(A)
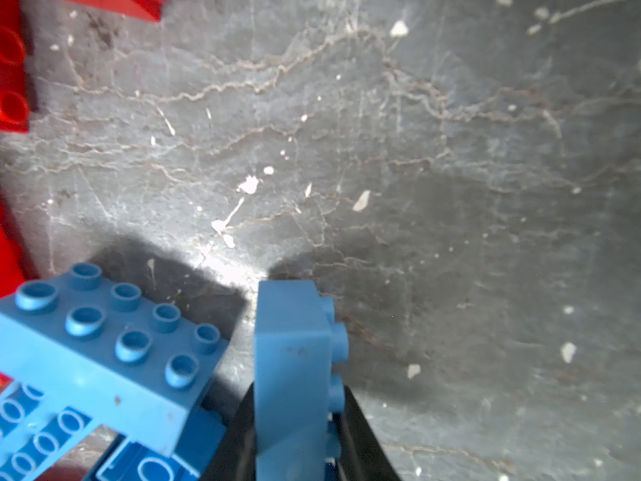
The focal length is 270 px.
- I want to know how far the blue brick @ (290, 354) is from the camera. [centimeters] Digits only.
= 6.5
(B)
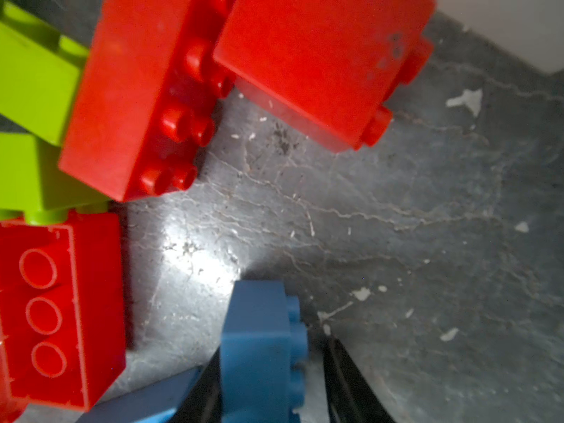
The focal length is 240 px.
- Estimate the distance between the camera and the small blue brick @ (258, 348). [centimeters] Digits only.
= 6.7
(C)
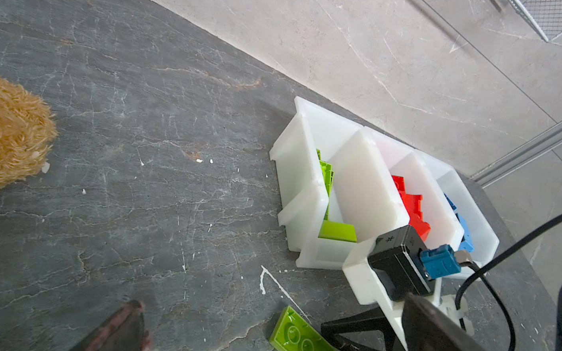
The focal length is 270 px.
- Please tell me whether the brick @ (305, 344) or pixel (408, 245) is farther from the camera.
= brick @ (305, 344)
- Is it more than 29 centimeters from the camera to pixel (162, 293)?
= nope
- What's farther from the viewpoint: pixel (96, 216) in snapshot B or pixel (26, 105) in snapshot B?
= pixel (96, 216) in snapshot B
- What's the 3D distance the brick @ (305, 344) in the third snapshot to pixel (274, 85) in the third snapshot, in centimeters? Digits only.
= 37.5
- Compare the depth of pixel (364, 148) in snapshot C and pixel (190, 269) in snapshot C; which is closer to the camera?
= pixel (190, 269) in snapshot C
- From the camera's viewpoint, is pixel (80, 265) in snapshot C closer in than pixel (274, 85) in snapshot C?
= yep
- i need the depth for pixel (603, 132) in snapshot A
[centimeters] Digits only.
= 8.1
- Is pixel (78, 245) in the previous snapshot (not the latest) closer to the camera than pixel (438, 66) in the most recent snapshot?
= yep
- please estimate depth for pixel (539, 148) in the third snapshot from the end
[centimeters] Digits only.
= 8.3
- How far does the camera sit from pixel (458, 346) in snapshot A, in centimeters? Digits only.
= 9.9
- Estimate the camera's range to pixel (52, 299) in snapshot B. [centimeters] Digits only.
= 8.0
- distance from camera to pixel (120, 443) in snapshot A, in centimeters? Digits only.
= 9.7
